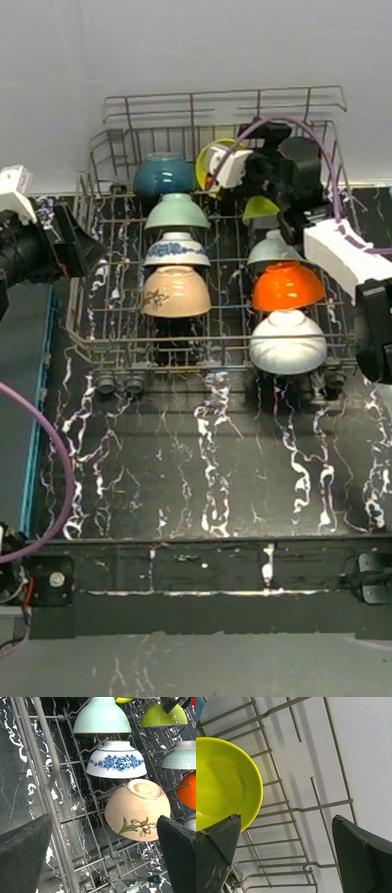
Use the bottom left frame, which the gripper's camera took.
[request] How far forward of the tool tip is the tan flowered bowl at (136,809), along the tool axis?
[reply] Approximately 2.9 in.
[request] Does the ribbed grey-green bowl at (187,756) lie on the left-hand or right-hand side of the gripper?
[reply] Right.
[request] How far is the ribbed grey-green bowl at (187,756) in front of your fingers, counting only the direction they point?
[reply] Approximately 8.4 in.
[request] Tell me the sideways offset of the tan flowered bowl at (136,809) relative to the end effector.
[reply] Right 1.9 in.
